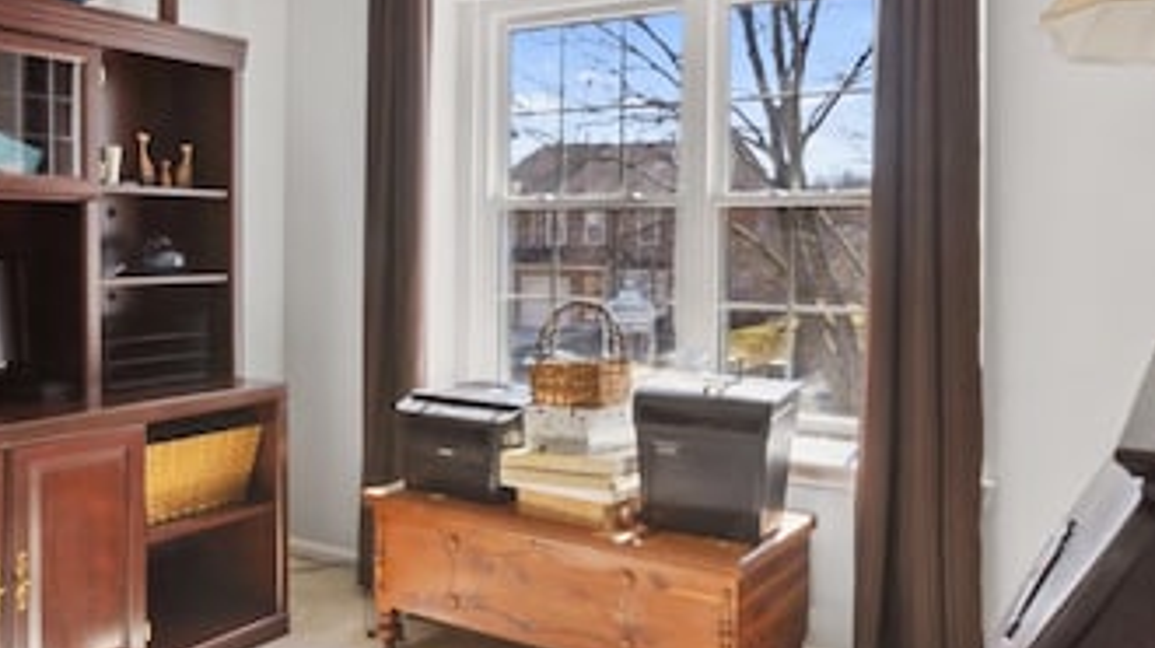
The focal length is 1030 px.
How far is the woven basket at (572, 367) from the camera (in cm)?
289.5
